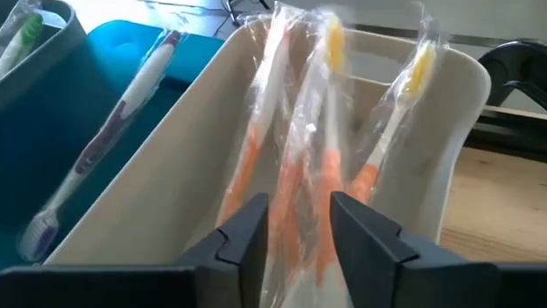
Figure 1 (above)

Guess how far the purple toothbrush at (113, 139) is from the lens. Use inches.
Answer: 7.8 in.
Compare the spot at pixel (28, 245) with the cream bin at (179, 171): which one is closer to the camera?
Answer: The cream bin at (179, 171).
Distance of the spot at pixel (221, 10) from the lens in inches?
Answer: 71.8 in.
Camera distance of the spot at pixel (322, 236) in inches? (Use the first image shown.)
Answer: 5.3 in.
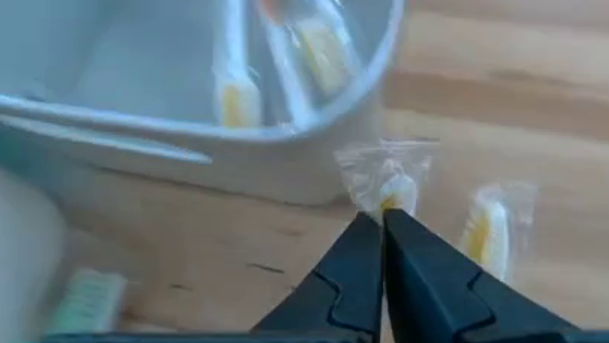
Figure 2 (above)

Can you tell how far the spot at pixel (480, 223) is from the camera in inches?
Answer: 6.0 in.
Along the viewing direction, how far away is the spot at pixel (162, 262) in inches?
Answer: 6.7 in.
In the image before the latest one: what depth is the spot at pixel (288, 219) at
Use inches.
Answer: 5.5 in.
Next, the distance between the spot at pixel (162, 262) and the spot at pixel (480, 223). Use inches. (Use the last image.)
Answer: 4.2 in.
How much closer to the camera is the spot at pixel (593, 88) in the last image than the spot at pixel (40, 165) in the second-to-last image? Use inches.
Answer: 1.7 in.
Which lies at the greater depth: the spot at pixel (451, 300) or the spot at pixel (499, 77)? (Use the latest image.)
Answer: The spot at pixel (499, 77).
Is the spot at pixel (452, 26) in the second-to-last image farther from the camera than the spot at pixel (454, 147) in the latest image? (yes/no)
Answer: Yes.
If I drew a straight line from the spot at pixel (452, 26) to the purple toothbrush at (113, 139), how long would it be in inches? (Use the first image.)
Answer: 70.6 in.
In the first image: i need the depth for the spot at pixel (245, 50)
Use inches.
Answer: 6.8 in.
